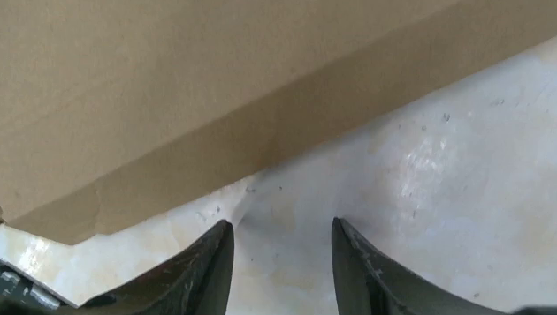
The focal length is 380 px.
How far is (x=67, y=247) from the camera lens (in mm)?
169

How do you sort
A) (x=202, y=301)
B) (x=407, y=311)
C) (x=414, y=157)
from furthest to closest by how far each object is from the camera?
(x=414, y=157)
(x=202, y=301)
(x=407, y=311)

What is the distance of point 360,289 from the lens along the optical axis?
93 millimetres

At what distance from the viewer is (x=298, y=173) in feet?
0.485

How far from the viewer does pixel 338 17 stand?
0.107 meters

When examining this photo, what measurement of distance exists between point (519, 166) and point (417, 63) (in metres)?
0.058

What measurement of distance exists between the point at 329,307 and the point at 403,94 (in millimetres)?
90

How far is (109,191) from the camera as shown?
0.131 metres

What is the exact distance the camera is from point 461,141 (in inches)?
5.38

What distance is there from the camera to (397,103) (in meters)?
0.129

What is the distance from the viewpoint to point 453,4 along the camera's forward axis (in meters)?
0.102

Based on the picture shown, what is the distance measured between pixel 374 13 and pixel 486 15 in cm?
3.3

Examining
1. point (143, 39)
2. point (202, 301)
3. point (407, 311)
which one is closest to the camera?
point (407, 311)

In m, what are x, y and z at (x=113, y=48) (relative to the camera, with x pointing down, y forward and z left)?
(-0.033, 0.117, 0.049)

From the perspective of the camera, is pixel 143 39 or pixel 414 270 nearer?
pixel 143 39

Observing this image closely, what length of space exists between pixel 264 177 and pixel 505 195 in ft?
0.297

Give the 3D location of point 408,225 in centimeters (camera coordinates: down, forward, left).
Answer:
(2.6, 14.4, -5.0)

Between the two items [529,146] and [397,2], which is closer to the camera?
[397,2]

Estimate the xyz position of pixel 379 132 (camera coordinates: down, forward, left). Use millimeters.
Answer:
(-9, 141, -38)

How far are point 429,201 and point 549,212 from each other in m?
0.044

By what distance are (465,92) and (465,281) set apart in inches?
2.88

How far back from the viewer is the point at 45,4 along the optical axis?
118 mm
